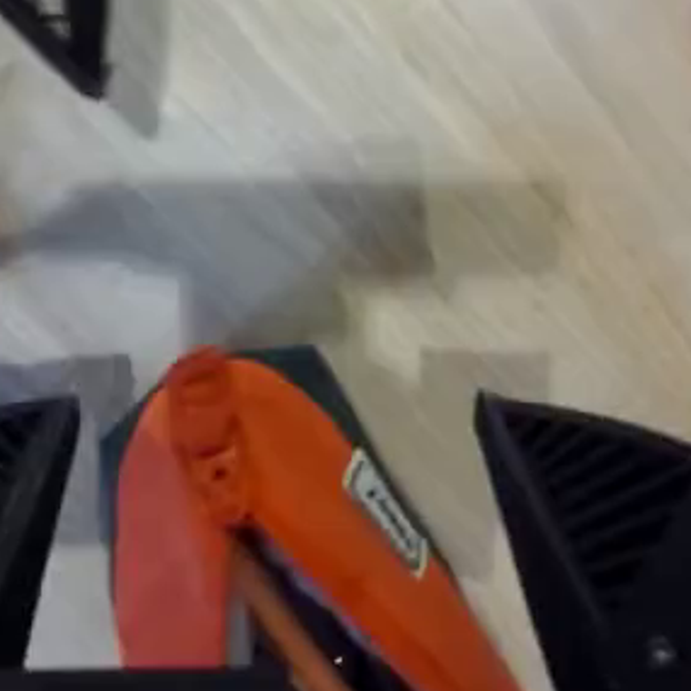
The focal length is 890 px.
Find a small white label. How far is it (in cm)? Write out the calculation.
Pixel: (369, 490)
Edges: (349, 461), (423, 569)
Span in the image = √((423 − 349)² + (569 − 461)²) = 131 px
Physical span ≈ 3.7 cm
Depth = focal length × physical span ÷ span in the image = 890 × 3.7 ÷ 131 = 25.1 cm
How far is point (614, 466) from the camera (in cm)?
14.9
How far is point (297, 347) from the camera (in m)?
0.28
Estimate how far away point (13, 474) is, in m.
0.15
